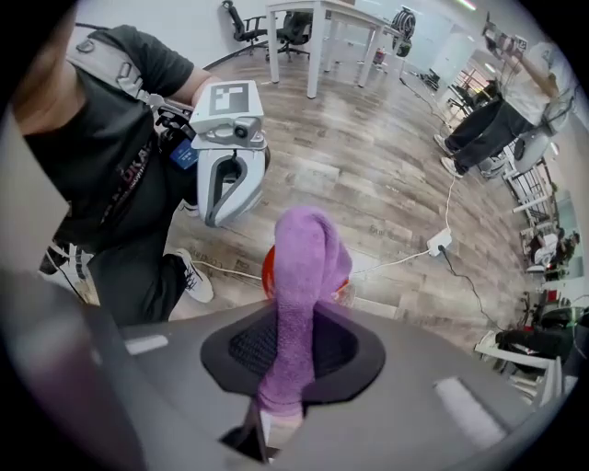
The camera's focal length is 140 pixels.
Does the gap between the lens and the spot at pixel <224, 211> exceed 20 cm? No
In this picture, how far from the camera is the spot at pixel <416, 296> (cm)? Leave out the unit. 54.0
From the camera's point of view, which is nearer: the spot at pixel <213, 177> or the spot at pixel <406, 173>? spot at pixel <213, 177>
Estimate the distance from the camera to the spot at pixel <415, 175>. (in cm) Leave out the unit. 71.3
